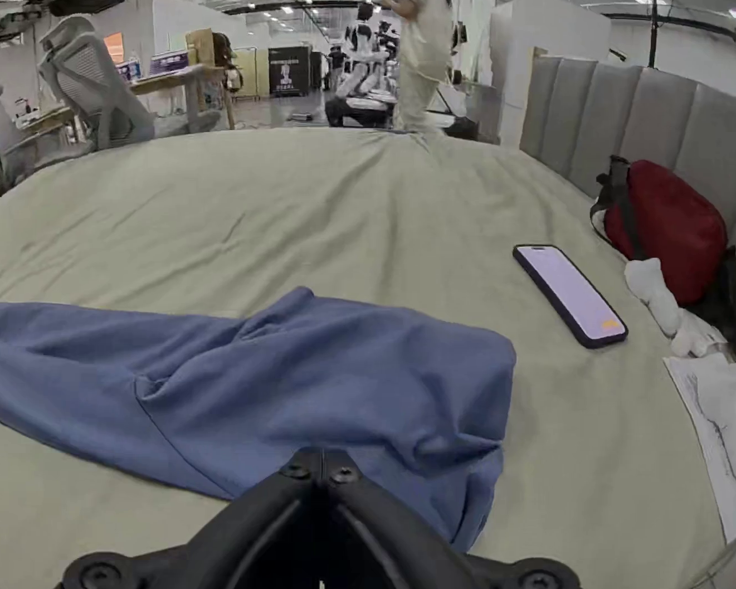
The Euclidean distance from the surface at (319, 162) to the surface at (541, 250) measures 16.8 in.
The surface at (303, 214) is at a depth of 15.4 in.
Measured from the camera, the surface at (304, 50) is 224.5 in away.
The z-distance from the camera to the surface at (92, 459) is 5.1 in.
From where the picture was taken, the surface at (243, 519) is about 2.3 in away.
